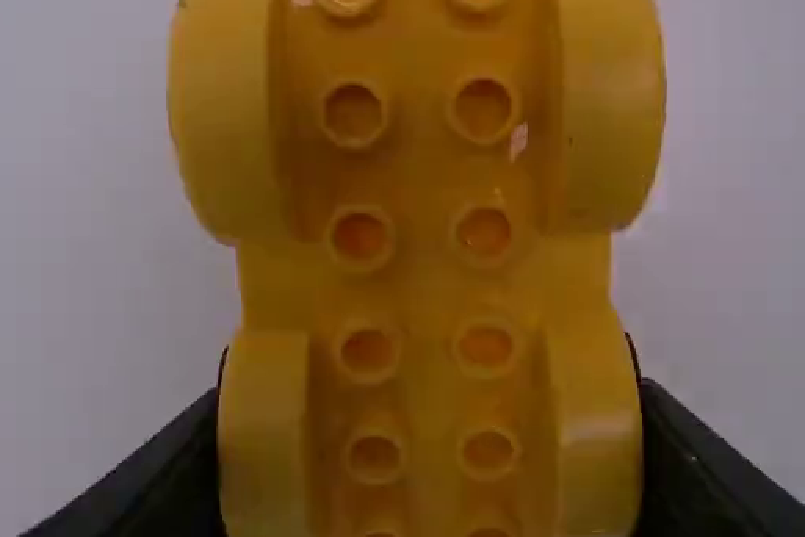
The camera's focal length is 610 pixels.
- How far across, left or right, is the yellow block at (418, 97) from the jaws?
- Left 2 mm
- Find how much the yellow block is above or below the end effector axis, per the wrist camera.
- Up 50 mm
